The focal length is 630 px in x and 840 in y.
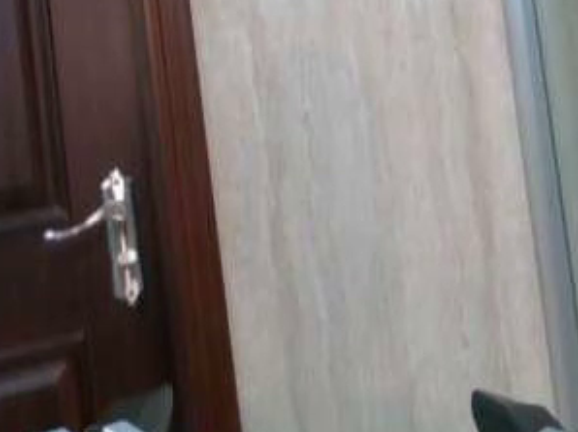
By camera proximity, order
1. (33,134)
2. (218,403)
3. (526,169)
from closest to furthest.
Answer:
(218,403) < (33,134) < (526,169)

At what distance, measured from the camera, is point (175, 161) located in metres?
0.84

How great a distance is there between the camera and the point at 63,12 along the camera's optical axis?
0.92 meters

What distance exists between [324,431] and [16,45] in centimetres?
60.0

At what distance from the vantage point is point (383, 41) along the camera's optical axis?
938 millimetres

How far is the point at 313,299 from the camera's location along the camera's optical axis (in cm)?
88.3

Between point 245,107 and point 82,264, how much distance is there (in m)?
0.29

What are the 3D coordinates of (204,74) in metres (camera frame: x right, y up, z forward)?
(-0.118, 0.147, 0.870)

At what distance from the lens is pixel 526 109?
0.97 meters

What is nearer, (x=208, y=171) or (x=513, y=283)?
(x=208, y=171)

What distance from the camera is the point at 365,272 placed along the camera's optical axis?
0.91 metres

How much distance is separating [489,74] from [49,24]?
0.67 meters

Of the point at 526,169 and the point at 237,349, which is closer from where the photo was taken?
the point at 237,349

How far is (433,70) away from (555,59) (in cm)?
18.4

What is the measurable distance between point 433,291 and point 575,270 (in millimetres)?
212

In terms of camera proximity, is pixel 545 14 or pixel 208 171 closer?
pixel 208 171

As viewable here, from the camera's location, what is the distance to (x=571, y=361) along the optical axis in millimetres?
942

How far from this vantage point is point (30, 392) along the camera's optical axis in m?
0.88

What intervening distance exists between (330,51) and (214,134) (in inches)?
7.72

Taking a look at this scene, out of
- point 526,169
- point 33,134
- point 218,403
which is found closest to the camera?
point 218,403

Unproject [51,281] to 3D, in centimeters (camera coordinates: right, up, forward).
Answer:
(-33.6, -6.9, 89.1)

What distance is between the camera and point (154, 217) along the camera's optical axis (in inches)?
36.15

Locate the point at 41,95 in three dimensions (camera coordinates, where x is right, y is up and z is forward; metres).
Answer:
(-0.357, 0.130, 0.904)
